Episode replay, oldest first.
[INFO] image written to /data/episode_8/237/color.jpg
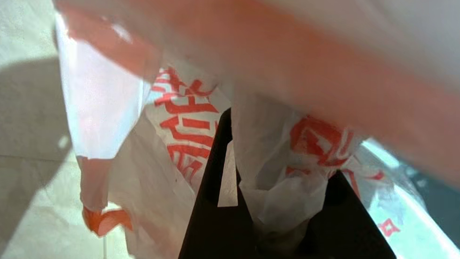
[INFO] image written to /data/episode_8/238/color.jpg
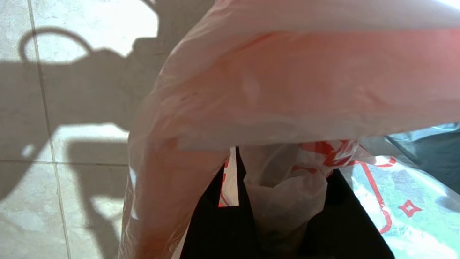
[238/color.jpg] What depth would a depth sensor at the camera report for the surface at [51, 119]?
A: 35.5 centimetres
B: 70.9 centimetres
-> A
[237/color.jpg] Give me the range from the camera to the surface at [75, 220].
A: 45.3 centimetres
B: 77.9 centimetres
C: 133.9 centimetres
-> A
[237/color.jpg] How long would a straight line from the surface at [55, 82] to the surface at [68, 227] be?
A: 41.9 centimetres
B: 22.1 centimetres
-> B
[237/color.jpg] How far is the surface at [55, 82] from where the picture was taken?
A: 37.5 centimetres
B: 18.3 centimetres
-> A
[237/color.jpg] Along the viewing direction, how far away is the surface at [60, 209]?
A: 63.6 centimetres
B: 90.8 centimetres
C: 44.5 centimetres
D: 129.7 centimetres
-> C
